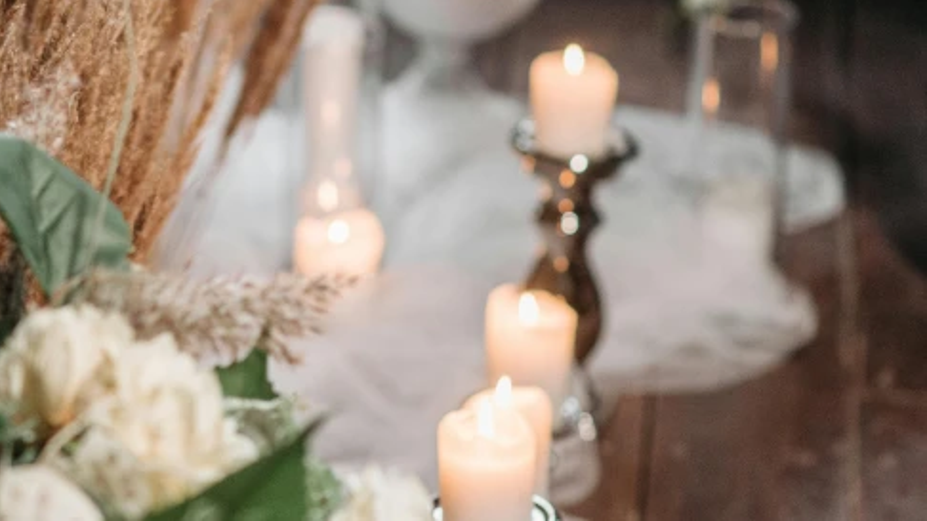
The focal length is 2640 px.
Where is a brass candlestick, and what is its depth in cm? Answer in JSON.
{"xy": [571, 224], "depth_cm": 208.4}
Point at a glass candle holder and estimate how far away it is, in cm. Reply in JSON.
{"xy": [338, 134], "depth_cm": 240.9}
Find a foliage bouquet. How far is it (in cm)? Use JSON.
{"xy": [31, 376], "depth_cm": 127.5}
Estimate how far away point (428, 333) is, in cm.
230.8
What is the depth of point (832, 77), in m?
2.818
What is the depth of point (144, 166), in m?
1.563
